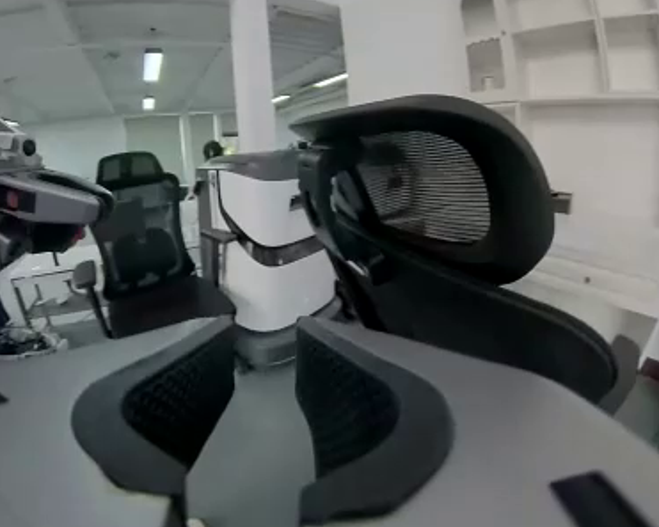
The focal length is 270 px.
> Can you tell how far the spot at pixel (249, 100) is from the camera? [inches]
The camera sees the spot at pixel (249, 100) at a depth of 62.7 in.
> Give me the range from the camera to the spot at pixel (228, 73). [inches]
Measured from the camera, the spot at pixel (228, 73) is 139.7 in away.
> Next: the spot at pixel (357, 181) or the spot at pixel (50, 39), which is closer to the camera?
The spot at pixel (357, 181) and the spot at pixel (50, 39) differ in depth, and the closer of them is the spot at pixel (357, 181).
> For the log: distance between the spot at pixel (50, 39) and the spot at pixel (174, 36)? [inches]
The straight-line distance between the spot at pixel (50, 39) and the spot at pixel (174, 36) is 57.6 in.
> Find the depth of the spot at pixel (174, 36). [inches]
From the look of it, the spot at pixel (174, 36) is 81.5 in from the camera.
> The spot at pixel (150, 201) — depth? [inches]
From where the picture was taken, the spot at pixel (150, 201) is about 44.6 in away.
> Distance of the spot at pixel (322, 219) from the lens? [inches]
The camera is separated from the spot at pixel (322, 219) by 10.4 in.
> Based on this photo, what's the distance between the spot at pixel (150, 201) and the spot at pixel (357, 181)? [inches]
As the crow flies, the spot at pixel (150, 201) to the spot at pixel (357, 181) is 50.3 in.
